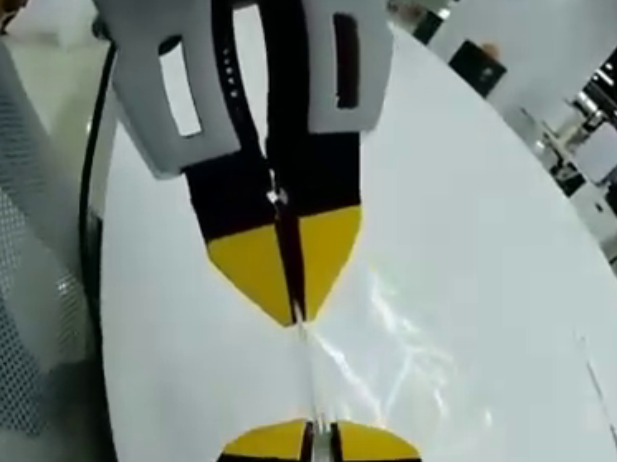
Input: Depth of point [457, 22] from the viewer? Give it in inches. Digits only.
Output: 82.0
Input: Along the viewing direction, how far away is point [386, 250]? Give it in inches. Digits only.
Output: 12.9
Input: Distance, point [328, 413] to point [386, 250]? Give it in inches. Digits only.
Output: 6.7
